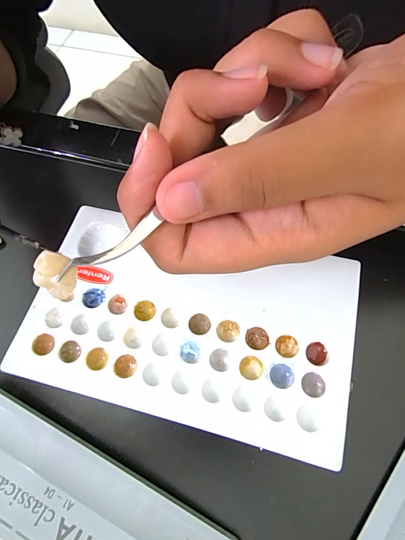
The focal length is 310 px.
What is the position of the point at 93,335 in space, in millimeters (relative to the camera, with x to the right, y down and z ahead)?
(-51, 31, 146)

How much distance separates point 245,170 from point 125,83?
1.250 ft

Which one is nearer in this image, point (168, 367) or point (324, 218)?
point (324, 218)

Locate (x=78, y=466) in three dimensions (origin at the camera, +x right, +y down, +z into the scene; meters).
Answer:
(-0.049, 0.077, 0.121)

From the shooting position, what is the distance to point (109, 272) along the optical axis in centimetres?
15.8

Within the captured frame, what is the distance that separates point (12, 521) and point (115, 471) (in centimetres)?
3.9

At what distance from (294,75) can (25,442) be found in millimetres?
161

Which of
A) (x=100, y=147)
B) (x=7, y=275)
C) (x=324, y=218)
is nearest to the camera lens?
(x=324, y=218)

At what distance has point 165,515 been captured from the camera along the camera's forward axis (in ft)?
0.383

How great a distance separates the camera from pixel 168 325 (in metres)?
0.146

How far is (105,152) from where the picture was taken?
20.3 centimetres

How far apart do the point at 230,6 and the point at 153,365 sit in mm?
192

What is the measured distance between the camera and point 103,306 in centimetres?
15.1

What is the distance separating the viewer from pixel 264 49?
0.084m

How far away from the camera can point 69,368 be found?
14.1cm

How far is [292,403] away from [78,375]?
0.095m

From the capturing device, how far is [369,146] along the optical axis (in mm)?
66

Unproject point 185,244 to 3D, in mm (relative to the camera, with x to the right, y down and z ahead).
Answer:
(-5, -7, 92)

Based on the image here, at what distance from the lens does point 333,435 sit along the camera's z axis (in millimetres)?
122

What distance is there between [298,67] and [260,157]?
3.3cm

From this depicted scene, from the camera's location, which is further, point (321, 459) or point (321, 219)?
point (321, 459)

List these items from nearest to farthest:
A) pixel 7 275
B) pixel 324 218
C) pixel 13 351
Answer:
pixel 324 218, pixel 13 351, pixel 7 275

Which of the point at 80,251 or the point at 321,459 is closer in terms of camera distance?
the point at 321,459
